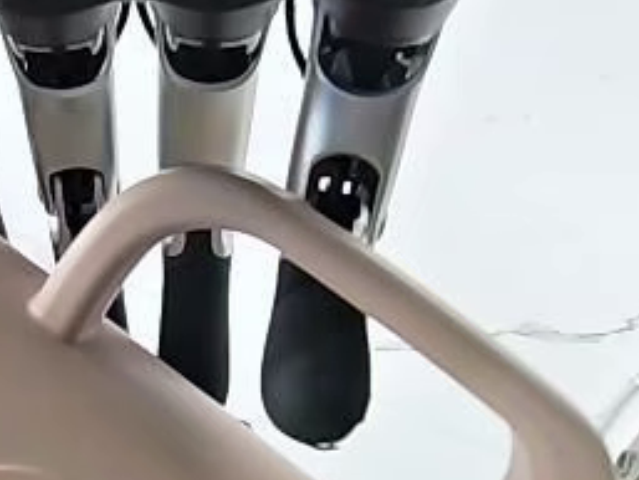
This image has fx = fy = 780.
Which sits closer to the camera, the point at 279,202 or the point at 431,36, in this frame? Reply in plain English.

The point at 279,202, I think.

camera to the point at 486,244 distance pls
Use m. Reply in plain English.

The depth is 0.919 m.

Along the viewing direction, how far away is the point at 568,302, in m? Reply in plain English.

I'd estimate 0.917 m.

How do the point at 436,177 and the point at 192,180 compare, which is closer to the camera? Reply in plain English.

Should be the point at 192,180.

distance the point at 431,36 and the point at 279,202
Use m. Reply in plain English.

0.046 m

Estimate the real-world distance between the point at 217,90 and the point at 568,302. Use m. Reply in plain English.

Close to 0.836 m.

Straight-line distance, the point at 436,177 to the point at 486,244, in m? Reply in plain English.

~0.091 m

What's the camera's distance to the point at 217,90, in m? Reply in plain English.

Estimated at 0.132 m.

